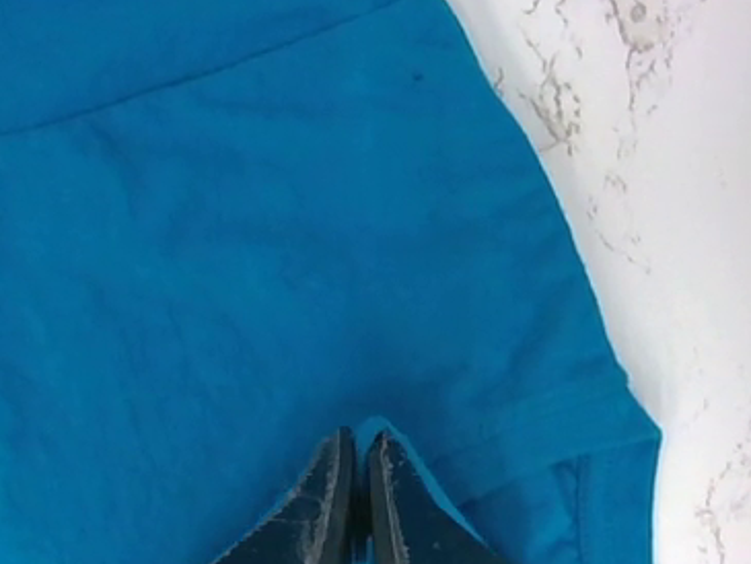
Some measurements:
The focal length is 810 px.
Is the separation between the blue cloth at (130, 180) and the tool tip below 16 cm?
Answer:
Yes
